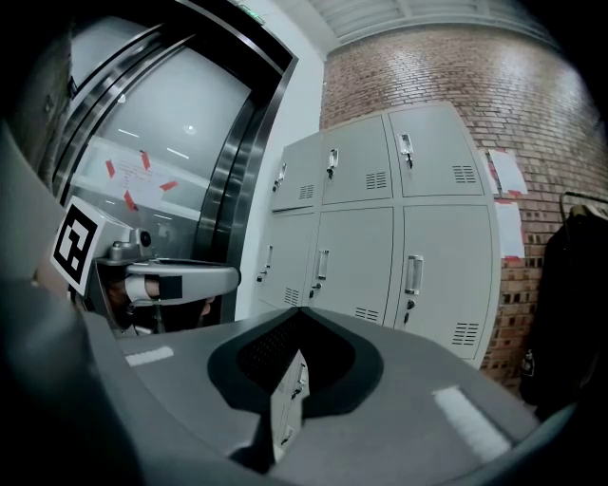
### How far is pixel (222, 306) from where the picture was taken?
55.7 cm

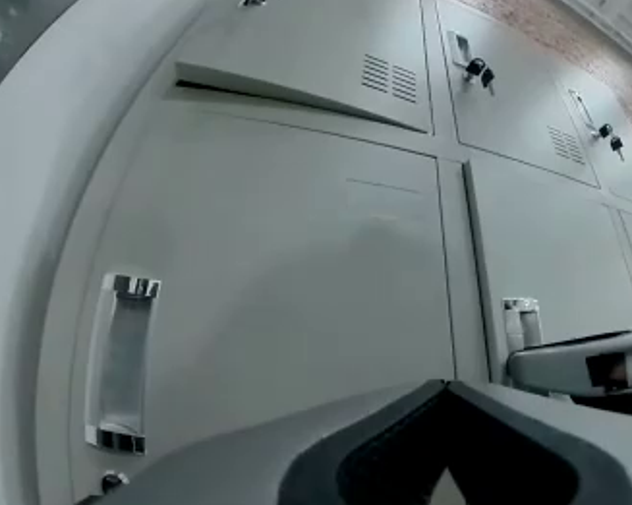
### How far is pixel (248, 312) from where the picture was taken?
19.9 cm

